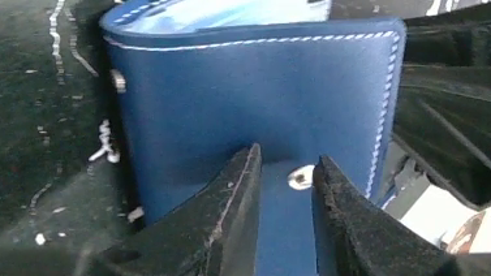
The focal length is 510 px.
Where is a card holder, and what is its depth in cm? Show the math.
Location: (211, 83)
Endpoints: (130, 148), (396, 90)
Size in the image = sqrt((396 - 130)^2 + (148 - 90)^2) = 272 px
True size: about 7.7 cm
Distance from the camera = focal length * true size / size in the image = 510 * 7.7 / 272 = 14.4 cm
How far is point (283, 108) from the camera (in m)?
0.142
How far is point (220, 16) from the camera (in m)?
0.145
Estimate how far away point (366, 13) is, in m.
0.243
